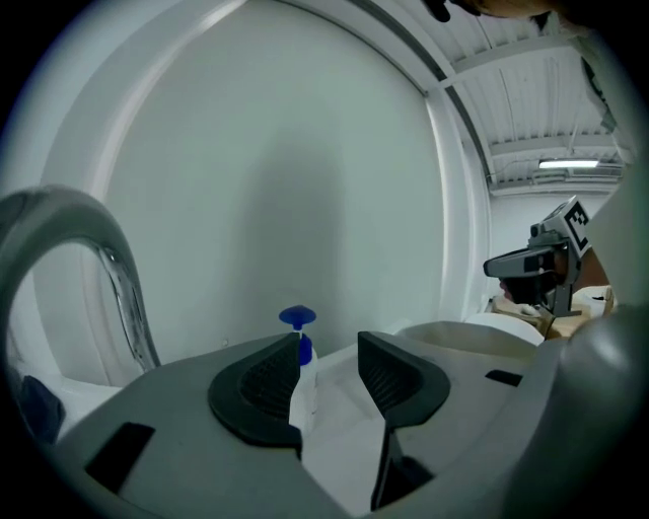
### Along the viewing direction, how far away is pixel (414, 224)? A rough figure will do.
25 inches, roughly.

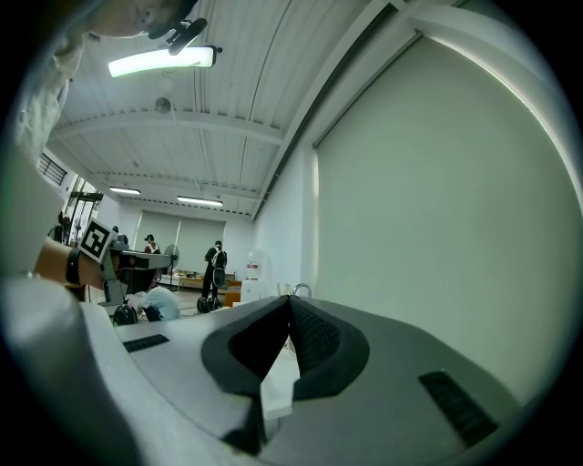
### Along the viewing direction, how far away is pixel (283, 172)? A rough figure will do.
82 inches, roughly.

